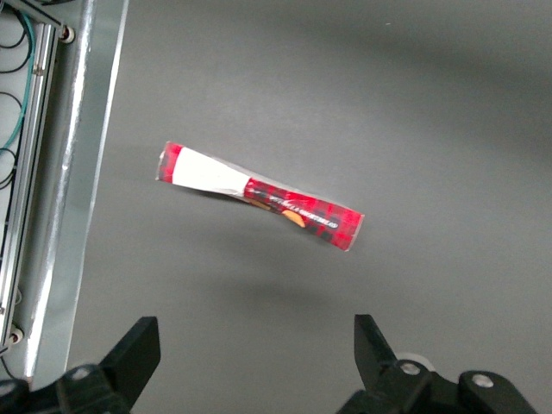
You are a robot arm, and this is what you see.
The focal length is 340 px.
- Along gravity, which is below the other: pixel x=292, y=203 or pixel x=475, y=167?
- pixel x=475, y=167
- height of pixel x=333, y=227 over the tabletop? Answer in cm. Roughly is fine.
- about 5 centimetres
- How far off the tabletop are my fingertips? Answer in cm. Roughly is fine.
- about 28 centimetres
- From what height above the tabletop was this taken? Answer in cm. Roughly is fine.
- about 44 centimetres
